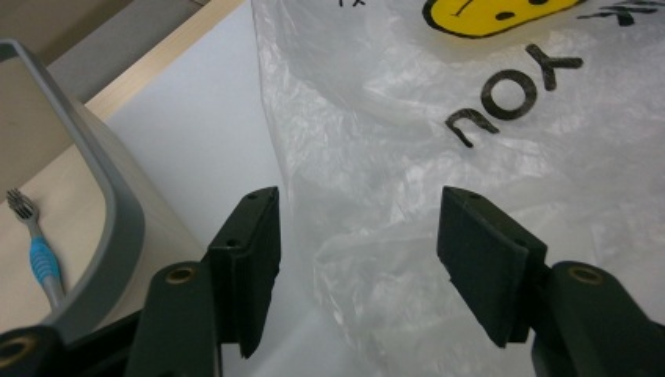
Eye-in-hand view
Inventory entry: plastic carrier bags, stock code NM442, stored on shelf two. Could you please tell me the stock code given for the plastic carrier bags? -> The stock code for the plastic carrier bags is NM442.
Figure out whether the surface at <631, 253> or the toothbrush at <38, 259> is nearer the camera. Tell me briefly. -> That would be the surface at <631, 253>.
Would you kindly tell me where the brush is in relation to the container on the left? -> The brush is inside the container.
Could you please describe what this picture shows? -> A robot gripper is held open above a white surface with a translucent plastic bag printed with black letters and a yellow smiley face, beside a grey-rimmed container holding a brush with a blue grip.
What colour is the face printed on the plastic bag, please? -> Yellow
